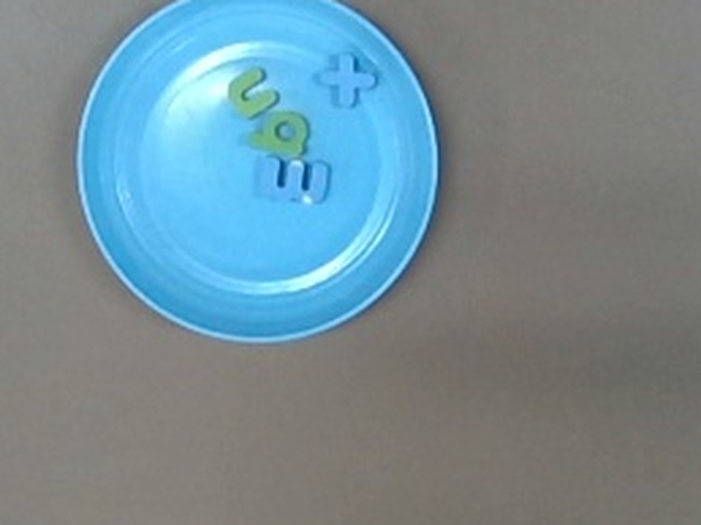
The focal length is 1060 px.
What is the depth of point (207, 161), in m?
0.605
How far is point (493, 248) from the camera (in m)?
0.615
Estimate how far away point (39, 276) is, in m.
0.623
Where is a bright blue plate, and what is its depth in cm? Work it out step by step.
Location: (256, 142)
Opposite edges: (80, 163), (436, 163)
Apparent size = 436 - 80 = 356 px
Real size ~ 19.9 cm
Depth = focal length * real size / apparent size = 1060 * 19.9 / 356 = 59.3 cm
